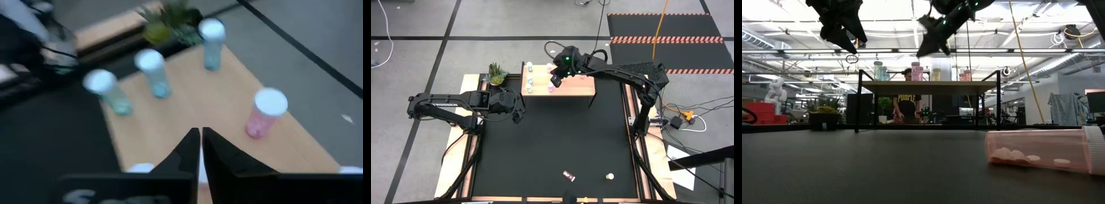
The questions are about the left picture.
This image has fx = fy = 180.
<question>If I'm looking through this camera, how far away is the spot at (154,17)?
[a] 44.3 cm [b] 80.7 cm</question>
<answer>[a]</answer>
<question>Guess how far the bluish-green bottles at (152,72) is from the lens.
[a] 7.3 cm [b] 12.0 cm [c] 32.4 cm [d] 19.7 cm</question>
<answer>[d]</answer>
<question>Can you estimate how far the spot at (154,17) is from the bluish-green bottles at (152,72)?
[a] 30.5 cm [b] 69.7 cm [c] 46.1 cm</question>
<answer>[a]</answer>
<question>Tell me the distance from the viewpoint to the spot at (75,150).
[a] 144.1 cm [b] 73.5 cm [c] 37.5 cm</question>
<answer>[c]</answer>
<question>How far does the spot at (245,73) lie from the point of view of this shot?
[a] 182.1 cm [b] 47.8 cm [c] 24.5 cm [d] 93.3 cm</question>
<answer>[c]</answer>
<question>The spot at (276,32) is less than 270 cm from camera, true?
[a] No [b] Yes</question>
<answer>[b]</answer>
